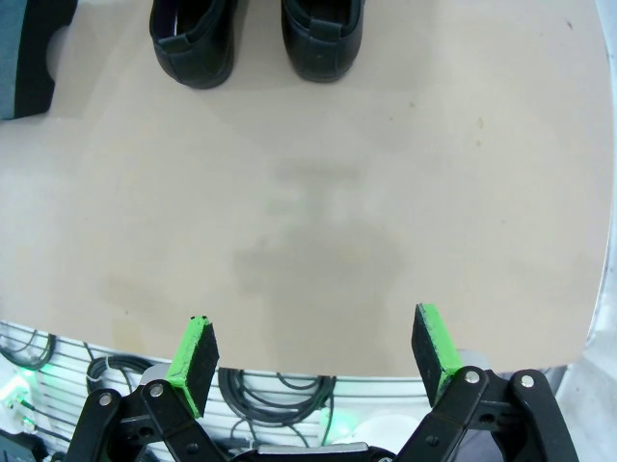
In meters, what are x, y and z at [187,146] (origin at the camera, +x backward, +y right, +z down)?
(-0.333, -0.124, -0.097)

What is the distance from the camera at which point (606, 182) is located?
329 mm

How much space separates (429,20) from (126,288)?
446 millimetres

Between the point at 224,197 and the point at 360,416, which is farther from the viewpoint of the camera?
the point at 360,416

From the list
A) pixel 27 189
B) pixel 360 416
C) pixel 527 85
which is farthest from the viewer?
pixel 360 416

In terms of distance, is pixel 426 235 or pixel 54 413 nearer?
pixel 426 235

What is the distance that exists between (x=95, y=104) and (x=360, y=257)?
34.1cm

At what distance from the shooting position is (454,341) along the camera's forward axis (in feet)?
1.184

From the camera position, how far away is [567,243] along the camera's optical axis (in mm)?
343

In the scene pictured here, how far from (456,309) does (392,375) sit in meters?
0.103

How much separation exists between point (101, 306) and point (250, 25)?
35.7 cm

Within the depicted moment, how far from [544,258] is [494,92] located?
0.198m

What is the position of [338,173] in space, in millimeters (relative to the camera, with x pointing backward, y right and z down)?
(-336, 29, -67)

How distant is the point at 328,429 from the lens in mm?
517

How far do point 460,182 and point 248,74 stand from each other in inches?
9.54

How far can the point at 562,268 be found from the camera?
34.7 centimetres

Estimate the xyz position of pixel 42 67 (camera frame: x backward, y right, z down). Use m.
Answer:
(-0.289, -0.316, -0.207)

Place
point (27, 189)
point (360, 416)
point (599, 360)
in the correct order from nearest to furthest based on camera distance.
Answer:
point (27, 189) < point (360, 416) < point (599, 360)

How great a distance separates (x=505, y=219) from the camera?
340 millimetres

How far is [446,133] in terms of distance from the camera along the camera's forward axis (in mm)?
328

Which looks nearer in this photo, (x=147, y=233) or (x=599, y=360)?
(x=147, y=233)

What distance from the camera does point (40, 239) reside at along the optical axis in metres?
0.349

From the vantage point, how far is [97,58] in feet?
1.036
